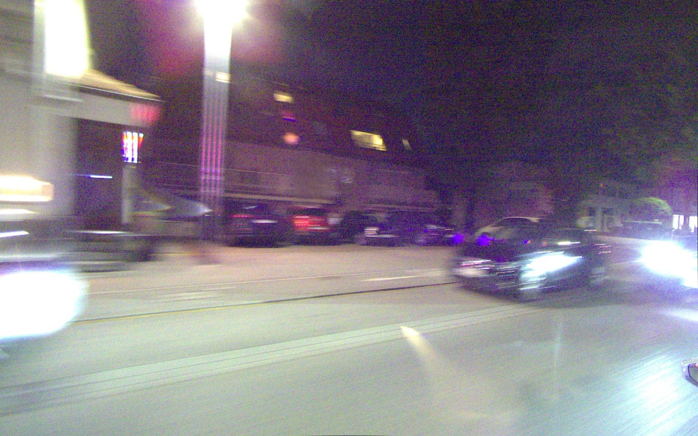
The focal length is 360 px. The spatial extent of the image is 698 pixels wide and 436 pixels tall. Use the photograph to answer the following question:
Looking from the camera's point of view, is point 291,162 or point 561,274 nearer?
point 561,274

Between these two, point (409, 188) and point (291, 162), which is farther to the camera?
point (409, 188)

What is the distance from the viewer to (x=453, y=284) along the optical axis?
25.2 feet

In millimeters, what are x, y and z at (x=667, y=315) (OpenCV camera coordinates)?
(5096, 1477, 5776)

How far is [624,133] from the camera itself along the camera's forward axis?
43.0 ft

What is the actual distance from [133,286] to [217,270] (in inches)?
71.4

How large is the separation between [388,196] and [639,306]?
17.9m

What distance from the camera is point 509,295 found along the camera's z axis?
22.8ft

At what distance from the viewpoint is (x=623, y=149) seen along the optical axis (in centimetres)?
1335

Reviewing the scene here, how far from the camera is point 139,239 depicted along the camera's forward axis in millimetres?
8458

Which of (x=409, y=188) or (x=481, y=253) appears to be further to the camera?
(x=409, y=188)

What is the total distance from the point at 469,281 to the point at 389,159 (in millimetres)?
18876

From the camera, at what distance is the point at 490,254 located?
6.92 metres

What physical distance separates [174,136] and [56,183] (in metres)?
14.2

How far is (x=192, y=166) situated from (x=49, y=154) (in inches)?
531

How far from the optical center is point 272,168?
69.7ft

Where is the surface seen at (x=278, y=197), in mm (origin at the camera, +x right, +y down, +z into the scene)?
(-4098, -1246, 20010)

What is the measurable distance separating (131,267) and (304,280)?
3813mm

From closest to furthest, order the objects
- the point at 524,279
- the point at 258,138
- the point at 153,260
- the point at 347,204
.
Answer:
1. the point at 524,279
2. the point at 153,260
3. the point at 258,138
4. the point at 347,204

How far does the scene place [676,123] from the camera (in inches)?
477

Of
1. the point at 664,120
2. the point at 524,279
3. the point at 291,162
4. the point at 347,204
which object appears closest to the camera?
the point at 524,279

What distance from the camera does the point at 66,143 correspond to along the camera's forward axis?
8.09 metres

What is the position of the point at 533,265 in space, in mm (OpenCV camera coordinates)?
(3559, 834, 7004)
